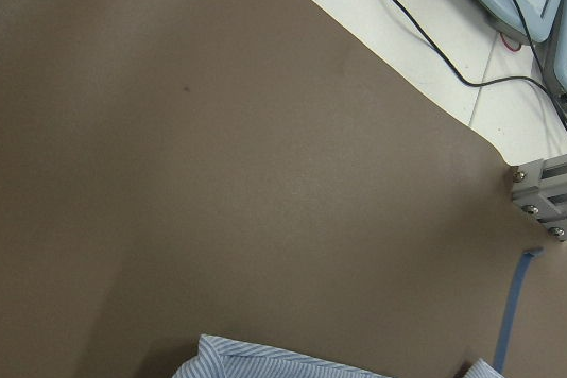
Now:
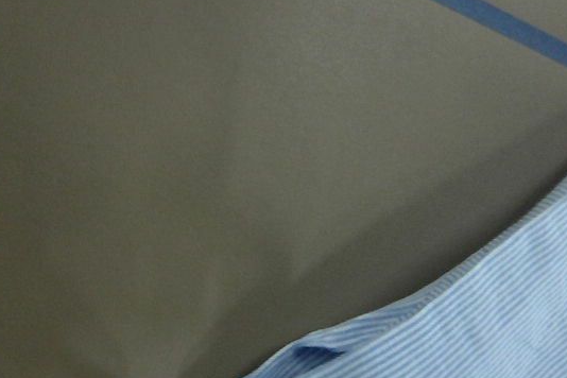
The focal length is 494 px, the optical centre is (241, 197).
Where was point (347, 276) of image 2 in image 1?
out of view
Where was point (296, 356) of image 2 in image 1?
out of view
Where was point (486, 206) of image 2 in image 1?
out of view
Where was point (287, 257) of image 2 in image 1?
out of view
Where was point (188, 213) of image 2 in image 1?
out of view
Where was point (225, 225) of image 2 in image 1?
out of view
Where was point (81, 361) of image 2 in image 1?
out of view
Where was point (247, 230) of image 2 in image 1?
out of view
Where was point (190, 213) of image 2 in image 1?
out of view
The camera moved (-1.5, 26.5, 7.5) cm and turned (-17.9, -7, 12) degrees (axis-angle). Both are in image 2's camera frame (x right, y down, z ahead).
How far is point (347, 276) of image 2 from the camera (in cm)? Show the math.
Match in image 1: out of view, so can't triangulate
Depth ≈ 18.4 cm
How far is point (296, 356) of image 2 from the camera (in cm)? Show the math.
Match in image 1: out of view, so can't triangulate
Depth ≈ 17.3 cm
